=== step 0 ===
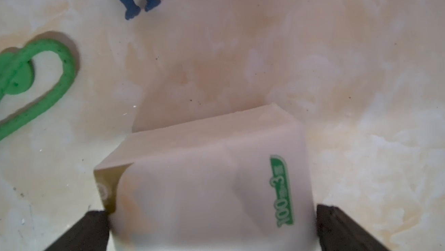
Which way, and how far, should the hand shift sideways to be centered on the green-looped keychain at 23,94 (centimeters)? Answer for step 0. 11.2cm to the left, approximately.
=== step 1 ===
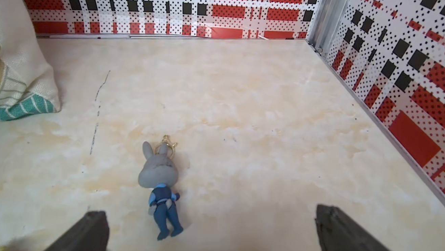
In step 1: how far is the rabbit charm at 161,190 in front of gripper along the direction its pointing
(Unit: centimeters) Approximately 7.7cm.
